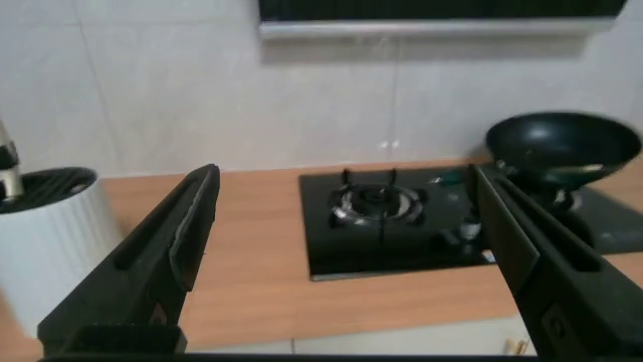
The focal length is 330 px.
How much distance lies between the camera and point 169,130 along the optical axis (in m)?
0.893

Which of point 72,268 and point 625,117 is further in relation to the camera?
point 625,117

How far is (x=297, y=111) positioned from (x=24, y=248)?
0.658 m

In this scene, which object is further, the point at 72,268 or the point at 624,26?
the point at 624,26

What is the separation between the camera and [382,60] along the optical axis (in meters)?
0.879

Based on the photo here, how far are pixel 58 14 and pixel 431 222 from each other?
950 millimetres

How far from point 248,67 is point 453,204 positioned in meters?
0.601

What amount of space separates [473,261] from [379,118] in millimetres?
507

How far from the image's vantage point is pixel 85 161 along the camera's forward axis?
901mm

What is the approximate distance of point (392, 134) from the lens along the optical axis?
0.979 metres

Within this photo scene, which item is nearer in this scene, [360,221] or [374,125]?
[360,221]

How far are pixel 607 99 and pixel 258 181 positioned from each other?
109.4cm

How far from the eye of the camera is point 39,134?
85.9cm

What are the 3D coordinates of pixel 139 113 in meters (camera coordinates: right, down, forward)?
(-0.478, -0.182, 0.864)

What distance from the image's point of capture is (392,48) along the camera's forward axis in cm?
86.9

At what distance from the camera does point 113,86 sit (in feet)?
2.713

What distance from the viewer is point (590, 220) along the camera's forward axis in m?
0.640

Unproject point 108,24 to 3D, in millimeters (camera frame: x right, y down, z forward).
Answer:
(-499, -371, 764)

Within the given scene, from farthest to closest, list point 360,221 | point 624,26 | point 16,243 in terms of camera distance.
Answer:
point 624,26
point 360,221
point 16,243

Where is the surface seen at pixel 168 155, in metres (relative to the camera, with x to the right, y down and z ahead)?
(-0.428, -0.075, 0.925)

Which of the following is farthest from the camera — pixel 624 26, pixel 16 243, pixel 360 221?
pixel 624 26

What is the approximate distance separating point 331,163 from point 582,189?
0.622 m

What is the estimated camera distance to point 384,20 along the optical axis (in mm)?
759
